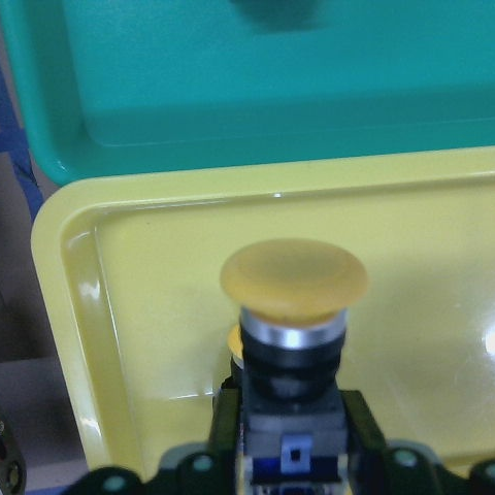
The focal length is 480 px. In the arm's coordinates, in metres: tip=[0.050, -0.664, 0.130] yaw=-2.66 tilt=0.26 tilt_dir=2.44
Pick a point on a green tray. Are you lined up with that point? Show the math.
Green tray: pixel (144, 85)
Where the gripper would land: (289, 420)
Gap right in the image: about -0.051 m
Gap up in the image: about 0.105 m
Image right, in the arm's axes = (cos(yaw), sin(yaw)) = (cos(-2.66), sin(-2.66)) = (-0.886, -0.463)
Image up, in the arm's axes = (-sin(yaw), cos(yaw)) = (0.463, -0.886)
Move = gap right * image right + gap up * image up = -0.051 * (-0.886, -0.463) + 0.105 * (0.463, -0.886) = (0.094, -0.069) m
Target = tip + move = (0.050, -0.664) + (0.094, -0.069) = (0.144, -0.733) m
Length of the move = sqrt(0.094^2 + (-0.069)^2) = 0.117 m
Lined up (within 0.02 m)? 0.117 >= 0.02, so no
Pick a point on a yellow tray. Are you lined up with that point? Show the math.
Yellow tray: pixel (463, 345)
Where the gripper would land: (289, 420)
Gap right in the image: about 0.136 m
Gap up in the image: about -0.060 m (measured parallel to the ground, though from here the point appears above the landing spot)
Image right, in the arm's axes = (cos(yaw), sin(yaw)) = (cos(-2.66), sin(-2.66)) = (-0.886, -0.463)
Image up, in the arm's axes = (-sin(yaw), cos(yaw)) = (0.463, -0.886)
Move = gap right * image right + gap up * image up = 0.136 * (-0.886, -0.463) + (-0.060) * (0.463, -0.886) = (-0.148, -0.010) m
Target = tip + move = (0.050, -0.664) + (-0.148, -0.010) = (-0.098, -0.674) m
Length of the move = sqrt((-0.148)^2 + (-0.010)^2) = 0.148 m
Lined up (within 0.02 m)? 0.148 >= 0.02, so no
